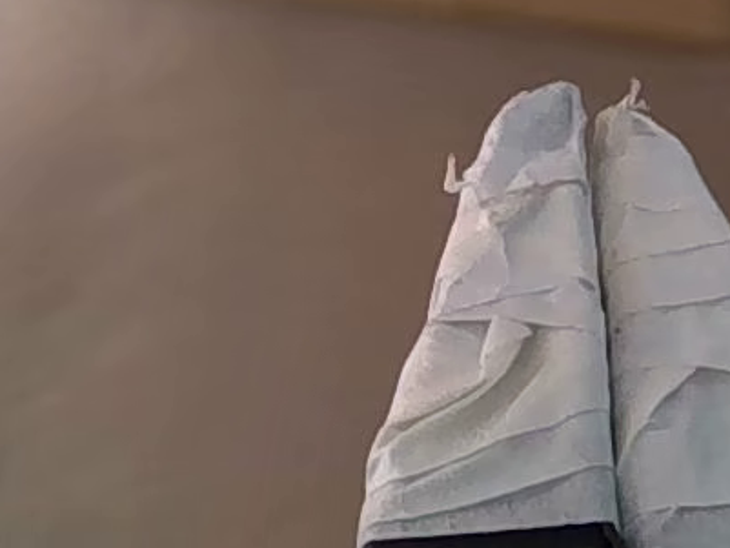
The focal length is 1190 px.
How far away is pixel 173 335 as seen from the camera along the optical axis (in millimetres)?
806

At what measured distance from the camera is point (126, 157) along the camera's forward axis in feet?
2.759

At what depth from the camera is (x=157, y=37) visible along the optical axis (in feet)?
2.791

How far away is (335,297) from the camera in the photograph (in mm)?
774

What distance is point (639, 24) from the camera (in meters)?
0.709

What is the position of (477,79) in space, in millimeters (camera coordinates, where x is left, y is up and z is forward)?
(-75, 128, 768)

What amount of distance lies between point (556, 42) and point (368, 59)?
0.128 m

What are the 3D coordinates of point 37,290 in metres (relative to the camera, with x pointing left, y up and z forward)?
(0.224, -0.010, 0.846)

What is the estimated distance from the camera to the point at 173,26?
0.848m

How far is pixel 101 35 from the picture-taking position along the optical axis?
0.865 metres

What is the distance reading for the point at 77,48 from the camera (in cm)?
87.0

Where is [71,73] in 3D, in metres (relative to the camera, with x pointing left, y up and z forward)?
(0.209, 0.146, 0.867)

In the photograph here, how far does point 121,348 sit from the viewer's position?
817 millimetres

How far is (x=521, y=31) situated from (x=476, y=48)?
0.032 m
